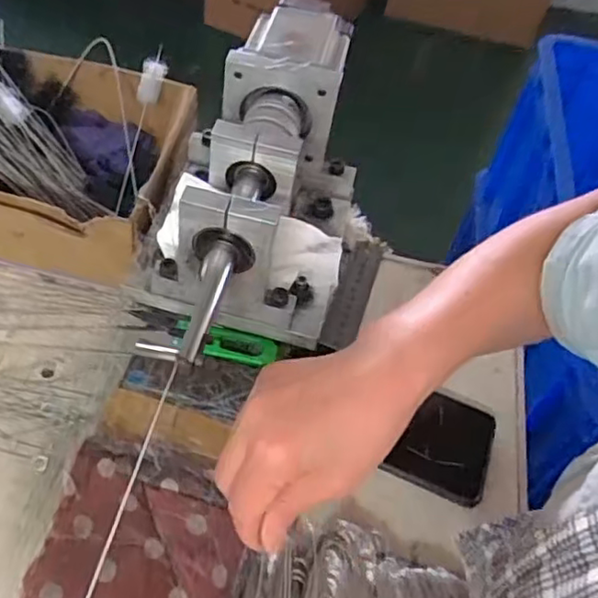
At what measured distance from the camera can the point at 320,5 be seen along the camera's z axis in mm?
516

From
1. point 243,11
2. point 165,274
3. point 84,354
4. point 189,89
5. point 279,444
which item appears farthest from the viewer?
point 243,11

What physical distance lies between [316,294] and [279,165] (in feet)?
0.330

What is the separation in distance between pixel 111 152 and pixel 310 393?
364 mm

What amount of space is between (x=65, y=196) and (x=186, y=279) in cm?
17.7

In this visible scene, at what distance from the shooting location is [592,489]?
28.9 centimetres

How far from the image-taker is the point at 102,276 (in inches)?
21.04

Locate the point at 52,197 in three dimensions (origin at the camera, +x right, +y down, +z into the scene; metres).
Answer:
(-0.215, -0.089, 0.529)

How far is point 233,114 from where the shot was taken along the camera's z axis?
49.3 cm

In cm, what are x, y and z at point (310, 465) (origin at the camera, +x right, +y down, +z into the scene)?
(0.4, 8.2, 32.5)

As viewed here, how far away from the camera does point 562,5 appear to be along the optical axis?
93.75 inches

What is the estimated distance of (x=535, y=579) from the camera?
0.294 meters

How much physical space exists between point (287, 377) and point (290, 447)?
3.9 centimetres

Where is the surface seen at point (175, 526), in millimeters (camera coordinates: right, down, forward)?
(-72, 130, 369)

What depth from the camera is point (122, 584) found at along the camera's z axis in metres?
0.343

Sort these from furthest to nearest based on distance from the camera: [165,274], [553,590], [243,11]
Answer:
[243,11] → [165,274] → [553,590]

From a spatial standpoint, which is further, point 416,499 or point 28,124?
point 28,124

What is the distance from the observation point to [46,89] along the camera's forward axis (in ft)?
1.920

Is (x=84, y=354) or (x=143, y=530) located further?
(x=84, y=354)

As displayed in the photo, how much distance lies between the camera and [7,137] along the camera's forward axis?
1.716 feet

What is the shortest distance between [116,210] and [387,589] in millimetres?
358

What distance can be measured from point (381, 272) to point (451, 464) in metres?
0.184

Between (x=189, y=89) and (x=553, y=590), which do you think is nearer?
(x=553, y=590)
